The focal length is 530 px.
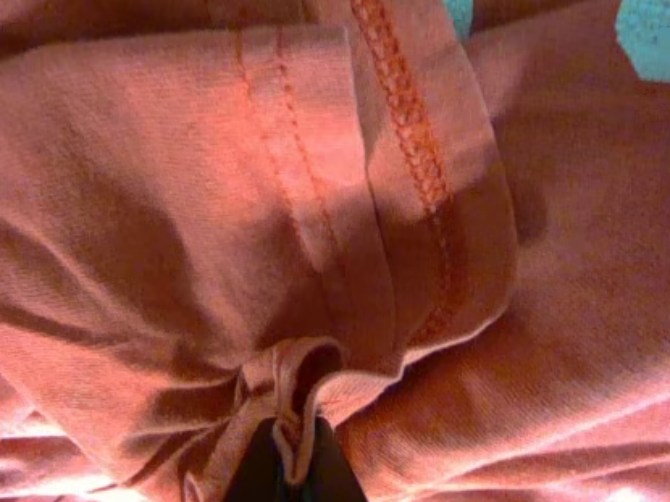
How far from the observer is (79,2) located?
0.085m

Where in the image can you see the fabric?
[296,391]

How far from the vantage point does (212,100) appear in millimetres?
82

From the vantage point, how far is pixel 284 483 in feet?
0.232

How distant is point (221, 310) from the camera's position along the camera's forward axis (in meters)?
0.101

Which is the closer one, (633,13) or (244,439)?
(633,13)

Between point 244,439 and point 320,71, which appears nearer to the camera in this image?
point 320,71

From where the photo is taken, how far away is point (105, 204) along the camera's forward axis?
0.092 m

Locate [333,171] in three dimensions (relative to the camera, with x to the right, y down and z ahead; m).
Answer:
(0.000, -0.013, 0.088)

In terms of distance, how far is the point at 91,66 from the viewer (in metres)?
0.081

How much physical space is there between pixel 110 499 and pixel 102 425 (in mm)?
142

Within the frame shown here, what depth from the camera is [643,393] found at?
0.090 m

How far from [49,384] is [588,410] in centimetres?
10.3

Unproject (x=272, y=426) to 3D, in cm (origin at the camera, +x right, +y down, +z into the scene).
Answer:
(-1.1, 2.9, 8.6)

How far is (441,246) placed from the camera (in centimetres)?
9.3

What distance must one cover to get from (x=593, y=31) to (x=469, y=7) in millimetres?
19
